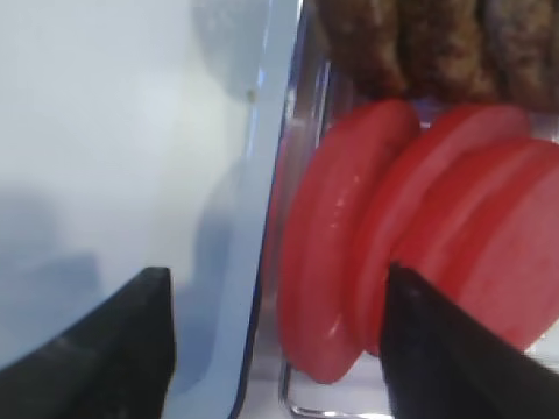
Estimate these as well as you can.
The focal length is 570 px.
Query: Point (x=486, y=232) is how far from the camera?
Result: 14.8 cm
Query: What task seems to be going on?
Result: Picking up a red slice
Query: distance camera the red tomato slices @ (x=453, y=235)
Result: 14.9 cm
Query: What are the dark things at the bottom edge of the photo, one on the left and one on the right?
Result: They look like the two blurry black fingers of the gripper.
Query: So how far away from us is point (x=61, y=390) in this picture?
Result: 7.1 cm
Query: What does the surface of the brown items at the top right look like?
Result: They have a bumpy, ridged surface with darker brown patches.
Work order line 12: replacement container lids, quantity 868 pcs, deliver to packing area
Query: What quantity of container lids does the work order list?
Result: 868 pcs
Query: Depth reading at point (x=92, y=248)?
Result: 18.8 cm
